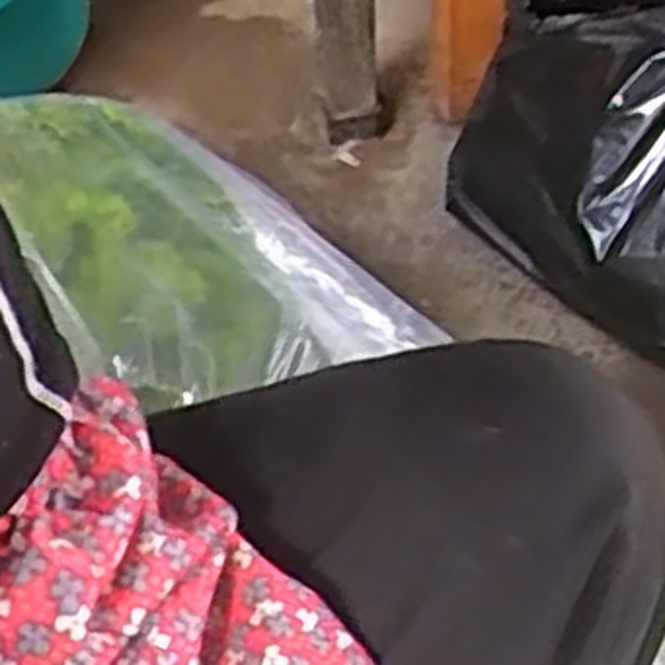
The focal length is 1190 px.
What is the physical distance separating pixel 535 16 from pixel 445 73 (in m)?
0.143

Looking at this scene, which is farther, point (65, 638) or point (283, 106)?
point (283, 106)

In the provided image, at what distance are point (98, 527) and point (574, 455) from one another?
0.140 m

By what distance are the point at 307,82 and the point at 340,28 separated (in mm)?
107

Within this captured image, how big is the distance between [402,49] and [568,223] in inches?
14.23

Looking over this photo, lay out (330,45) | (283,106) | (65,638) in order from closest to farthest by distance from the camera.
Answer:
(65,638), (330,45), (283,106)

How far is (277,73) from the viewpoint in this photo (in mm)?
1060

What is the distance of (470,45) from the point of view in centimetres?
92.6

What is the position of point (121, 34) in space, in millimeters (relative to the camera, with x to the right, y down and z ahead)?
(-215, -305, 1254)

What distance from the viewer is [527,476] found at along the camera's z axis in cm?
34.2

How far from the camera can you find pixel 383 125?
1015mm

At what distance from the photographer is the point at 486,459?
34.6cm

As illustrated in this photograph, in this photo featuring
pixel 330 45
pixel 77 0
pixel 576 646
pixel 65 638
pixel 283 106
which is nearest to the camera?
pixel 65 638

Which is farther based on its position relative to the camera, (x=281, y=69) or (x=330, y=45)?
(x=281, y=69)

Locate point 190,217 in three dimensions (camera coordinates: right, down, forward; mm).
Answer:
(-82, -66, 699)

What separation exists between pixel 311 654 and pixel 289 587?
0.74 inches

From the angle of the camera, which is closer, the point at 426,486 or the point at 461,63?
the point at 426,486

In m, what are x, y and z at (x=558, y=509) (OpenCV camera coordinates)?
(0.065, 0.051, 0.337)

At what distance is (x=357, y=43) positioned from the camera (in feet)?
3.021

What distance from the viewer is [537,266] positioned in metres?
0.825

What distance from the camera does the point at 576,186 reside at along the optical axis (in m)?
0.746

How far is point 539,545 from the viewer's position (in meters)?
0.334

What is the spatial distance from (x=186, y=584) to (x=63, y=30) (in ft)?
3.050
